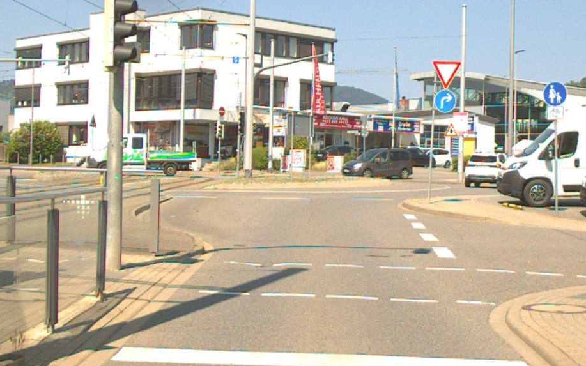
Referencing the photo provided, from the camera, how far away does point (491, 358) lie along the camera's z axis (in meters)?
8.04

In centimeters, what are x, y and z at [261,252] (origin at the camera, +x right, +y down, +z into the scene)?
(-47, 100, 1560)

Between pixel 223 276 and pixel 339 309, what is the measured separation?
2632mm

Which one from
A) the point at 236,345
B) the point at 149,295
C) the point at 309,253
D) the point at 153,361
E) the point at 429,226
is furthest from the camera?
the point at 429,226

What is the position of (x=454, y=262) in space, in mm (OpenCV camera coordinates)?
(2348, 1106, 14952)

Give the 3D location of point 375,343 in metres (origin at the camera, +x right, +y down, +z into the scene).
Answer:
(0.68, 1.27, 8.53)

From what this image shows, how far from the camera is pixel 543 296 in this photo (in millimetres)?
11389

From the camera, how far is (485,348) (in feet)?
27.6

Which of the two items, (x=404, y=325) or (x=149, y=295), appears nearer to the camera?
(x=404, y=325)

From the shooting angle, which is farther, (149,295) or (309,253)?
(309,253)

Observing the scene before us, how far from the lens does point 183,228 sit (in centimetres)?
1985

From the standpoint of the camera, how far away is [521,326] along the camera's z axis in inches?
367

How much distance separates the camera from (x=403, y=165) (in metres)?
61.6

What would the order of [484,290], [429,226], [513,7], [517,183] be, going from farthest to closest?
[513,7] → [517,183] → [429,226] → [484,290]

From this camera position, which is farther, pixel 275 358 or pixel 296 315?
pixel 296 315

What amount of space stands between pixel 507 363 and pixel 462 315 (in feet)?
7.99

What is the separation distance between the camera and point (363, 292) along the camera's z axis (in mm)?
11693

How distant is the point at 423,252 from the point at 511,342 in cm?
750

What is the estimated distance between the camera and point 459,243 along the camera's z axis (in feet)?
59.7

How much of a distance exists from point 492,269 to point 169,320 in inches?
244

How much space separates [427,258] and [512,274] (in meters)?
1.89

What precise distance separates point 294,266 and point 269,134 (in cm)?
5345

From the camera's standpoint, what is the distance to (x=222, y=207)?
27.2m
